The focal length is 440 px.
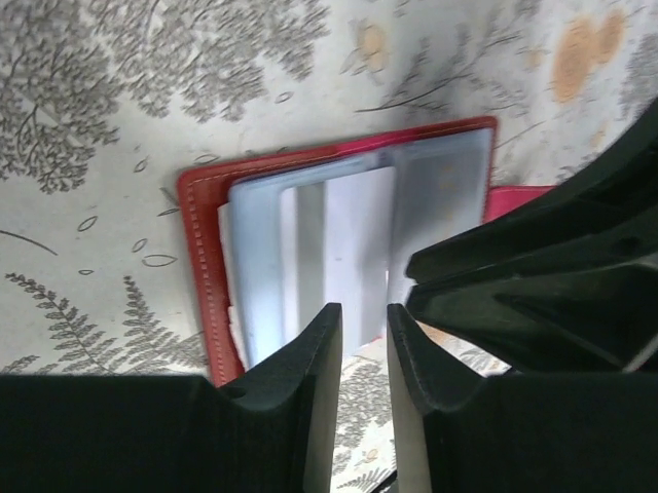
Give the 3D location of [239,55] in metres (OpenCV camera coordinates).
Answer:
(-0.027, -0.057, 0.136)

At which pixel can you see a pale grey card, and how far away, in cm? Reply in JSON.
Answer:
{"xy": [351, 241], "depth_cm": 17.9}

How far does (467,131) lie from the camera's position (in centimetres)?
20.3

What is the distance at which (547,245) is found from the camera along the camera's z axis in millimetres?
163

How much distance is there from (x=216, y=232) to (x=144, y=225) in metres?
0.022

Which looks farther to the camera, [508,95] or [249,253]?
[508,95]

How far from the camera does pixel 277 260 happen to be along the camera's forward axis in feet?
0.524

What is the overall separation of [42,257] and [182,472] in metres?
0.115

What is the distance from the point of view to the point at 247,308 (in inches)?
6.32

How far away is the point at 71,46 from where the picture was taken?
11.3 centimetres

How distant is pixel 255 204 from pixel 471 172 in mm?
112

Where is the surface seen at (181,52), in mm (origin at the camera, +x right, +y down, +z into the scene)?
(-41, -54, 127)

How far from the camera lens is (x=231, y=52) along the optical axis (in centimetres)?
13.4

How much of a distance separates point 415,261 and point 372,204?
0.032m

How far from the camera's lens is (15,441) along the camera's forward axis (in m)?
0.033

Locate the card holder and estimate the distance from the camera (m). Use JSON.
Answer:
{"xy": [204, 248], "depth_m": 0.148}

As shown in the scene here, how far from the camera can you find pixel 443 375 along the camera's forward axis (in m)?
0.082

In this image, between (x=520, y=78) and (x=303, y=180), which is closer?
(x=303, y=180)

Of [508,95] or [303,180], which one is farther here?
[508,95]
